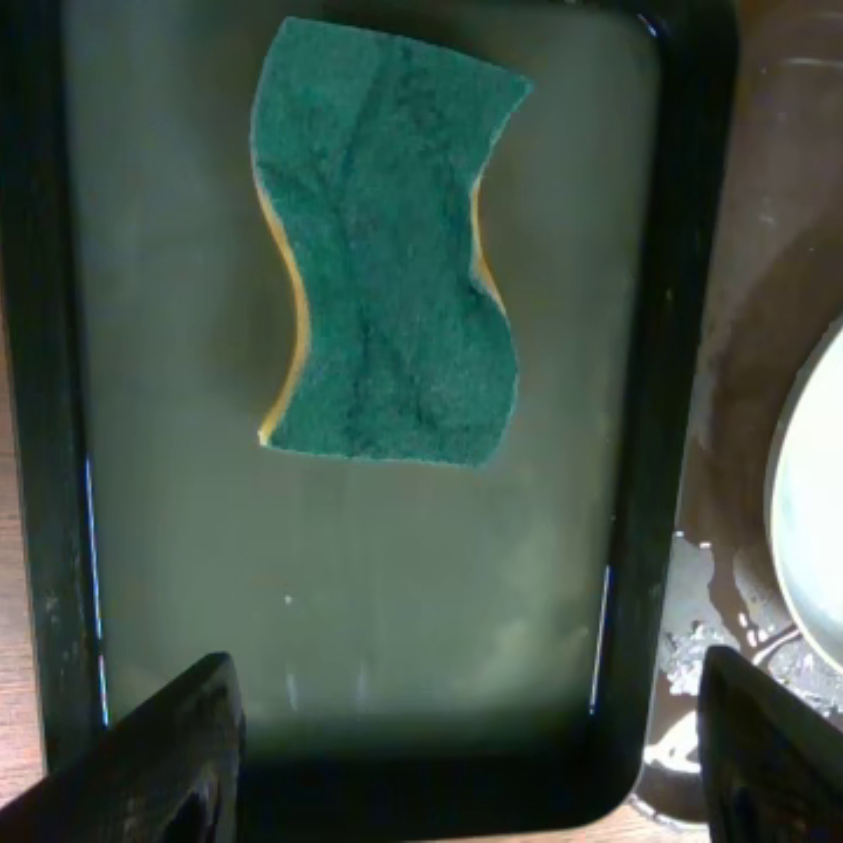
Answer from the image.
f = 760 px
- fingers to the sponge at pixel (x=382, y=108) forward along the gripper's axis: 15 cm
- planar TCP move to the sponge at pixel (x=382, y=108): 2 cm left, 6 cm up
